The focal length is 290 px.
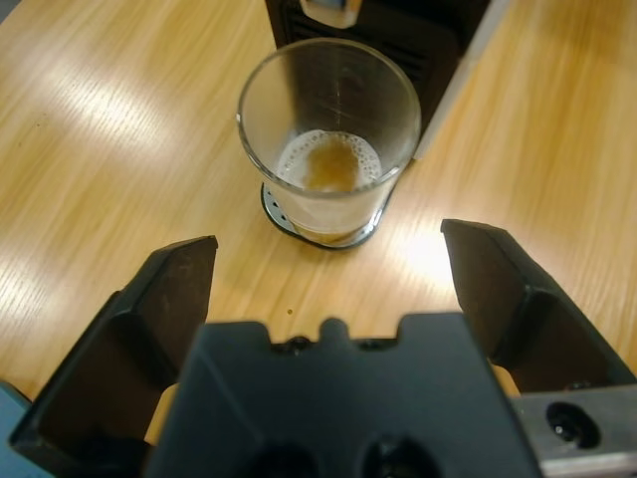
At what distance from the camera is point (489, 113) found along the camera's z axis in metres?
0.24

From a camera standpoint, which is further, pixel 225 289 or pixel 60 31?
pixel 60 31

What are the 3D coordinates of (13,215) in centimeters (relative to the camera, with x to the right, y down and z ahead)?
(-23.8, -3.3, 21.8)

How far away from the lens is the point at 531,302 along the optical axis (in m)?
0.07

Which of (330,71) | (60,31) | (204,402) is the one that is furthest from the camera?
(60,31)

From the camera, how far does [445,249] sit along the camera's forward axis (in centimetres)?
21.7

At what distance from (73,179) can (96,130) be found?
0.04 meters

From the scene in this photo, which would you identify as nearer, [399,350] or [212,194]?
[399,350]

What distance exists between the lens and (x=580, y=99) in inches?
9.66

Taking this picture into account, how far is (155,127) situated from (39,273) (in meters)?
0.14

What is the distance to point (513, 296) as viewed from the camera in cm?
7.8

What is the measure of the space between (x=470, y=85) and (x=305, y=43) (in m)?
0.19

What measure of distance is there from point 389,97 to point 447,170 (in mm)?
119

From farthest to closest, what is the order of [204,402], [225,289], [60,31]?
1. [60,31]
2. [225,289]
3. [204,402]

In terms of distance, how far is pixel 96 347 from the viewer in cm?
6.5

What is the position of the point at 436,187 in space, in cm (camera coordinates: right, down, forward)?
(8.5, -5.4, 22.7)

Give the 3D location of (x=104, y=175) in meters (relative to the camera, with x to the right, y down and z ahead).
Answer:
(-0.170, -0.063, 0.226)

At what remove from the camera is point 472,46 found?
113 mm

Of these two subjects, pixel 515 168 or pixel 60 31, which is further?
pixel 60 31

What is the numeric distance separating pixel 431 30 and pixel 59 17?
0.35m

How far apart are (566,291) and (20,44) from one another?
507 millimetres

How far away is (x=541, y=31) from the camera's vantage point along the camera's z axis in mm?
261

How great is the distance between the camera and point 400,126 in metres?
0.13
